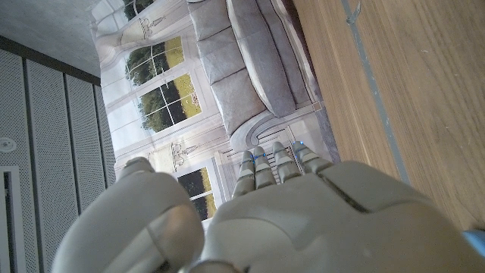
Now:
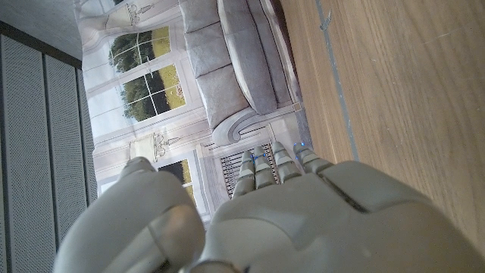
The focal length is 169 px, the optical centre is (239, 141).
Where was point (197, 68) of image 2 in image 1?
[211, 75]
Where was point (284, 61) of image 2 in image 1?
[300, 60]
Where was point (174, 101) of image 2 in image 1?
[190, 110]
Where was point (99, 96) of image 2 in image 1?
[118, 110]
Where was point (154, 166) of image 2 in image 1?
[173, 176]
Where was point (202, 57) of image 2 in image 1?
[216, 63]
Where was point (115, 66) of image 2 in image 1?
[131, 80]
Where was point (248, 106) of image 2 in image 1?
[265, 109]
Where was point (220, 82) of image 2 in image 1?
[235, 87]
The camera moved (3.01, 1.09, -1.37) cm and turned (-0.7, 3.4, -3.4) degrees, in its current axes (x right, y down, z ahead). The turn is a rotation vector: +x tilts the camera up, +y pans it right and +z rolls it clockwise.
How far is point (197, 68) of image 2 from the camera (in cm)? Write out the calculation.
Match in image 1: (211, 75)
Lens distortion: small, but non-square pixels can throw off triangulation
Estimated depth ≈ 62.8 cm
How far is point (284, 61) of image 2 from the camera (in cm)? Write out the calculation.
Match in image 1: (300, 60)
Lens distortion: small, but non-square pixels can throw off triangulation
Estimated depth ≈ 59.4 cm
